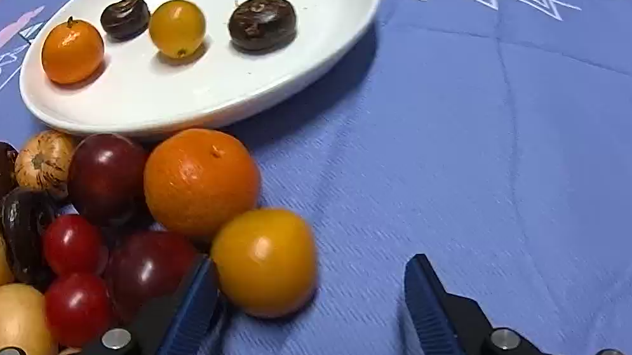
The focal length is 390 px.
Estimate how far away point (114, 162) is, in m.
0.14
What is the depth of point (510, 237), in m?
0.15
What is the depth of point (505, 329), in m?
0.07
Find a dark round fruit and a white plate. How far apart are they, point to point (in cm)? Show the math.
Dark round fruit: pixel (263, 24), depth ≈ 22.3 cm
White plate: pixel (143, 96), depth ≈ 22.0 cm
Difference across the image ≈ 8.5 cm
Depth difference = 22.3 - 22.0 = 0.3 cm
Total distance = √(difference across the image² + depth difference²) = √(8.5² + 0.3²) = 8.5 cm
